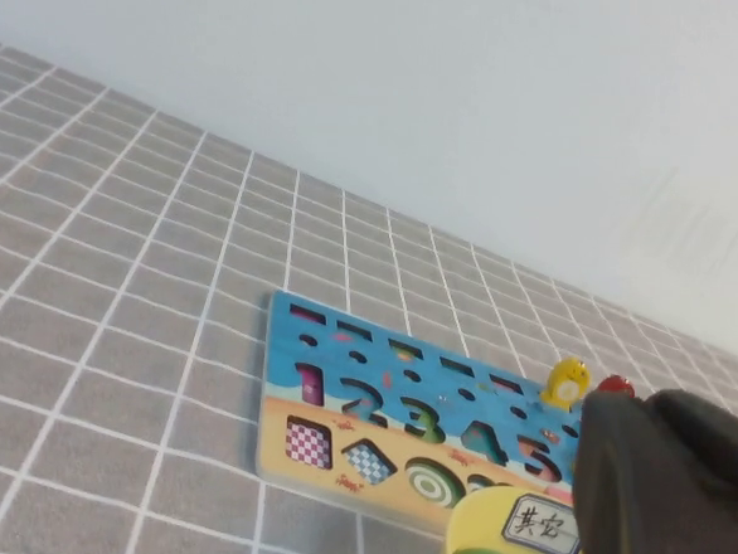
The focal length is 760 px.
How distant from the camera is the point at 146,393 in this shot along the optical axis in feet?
1.168

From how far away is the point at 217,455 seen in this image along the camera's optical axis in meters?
0.340

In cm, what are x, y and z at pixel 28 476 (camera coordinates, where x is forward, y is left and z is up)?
(28.6, 12.7, -7.5)

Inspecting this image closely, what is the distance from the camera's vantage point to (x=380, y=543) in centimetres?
33.8

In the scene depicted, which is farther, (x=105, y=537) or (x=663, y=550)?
(x=105, y=537)

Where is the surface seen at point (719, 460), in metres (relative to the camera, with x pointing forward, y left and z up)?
(0.092, -0.042, -0.022)

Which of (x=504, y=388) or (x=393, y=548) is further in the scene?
(x=504, y=388)

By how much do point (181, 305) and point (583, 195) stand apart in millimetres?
454

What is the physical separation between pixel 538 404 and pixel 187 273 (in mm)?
245

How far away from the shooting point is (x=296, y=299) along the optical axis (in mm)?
497

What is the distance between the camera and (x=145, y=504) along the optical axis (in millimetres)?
299

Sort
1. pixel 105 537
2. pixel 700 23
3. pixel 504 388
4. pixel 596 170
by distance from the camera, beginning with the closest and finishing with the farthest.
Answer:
1. pixel 105 537
2. pixel 504 388
3. pixel 700 23
4. pixel 596 170

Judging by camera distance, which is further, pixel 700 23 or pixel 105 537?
pixel 700 23

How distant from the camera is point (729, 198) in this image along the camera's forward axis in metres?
0.757

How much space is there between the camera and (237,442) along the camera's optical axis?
354mm

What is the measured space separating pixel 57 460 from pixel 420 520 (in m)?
0.164

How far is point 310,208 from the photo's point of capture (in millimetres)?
667

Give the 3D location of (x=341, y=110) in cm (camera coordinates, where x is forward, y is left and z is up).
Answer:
(70.2, 2.5, 15.3)

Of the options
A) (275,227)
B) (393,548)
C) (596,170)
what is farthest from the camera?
(596,170)

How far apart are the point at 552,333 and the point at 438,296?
0.111 metres

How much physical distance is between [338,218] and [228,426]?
0.341 meters

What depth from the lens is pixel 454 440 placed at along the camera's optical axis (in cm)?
43.0

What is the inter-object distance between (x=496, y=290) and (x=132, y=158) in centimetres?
33.0
